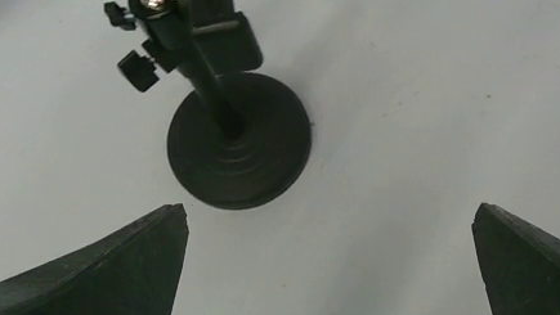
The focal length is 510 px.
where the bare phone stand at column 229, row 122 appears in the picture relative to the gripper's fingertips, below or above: Above.
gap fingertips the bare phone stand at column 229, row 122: 22.9 centimetres.
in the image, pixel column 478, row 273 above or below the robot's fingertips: Below.
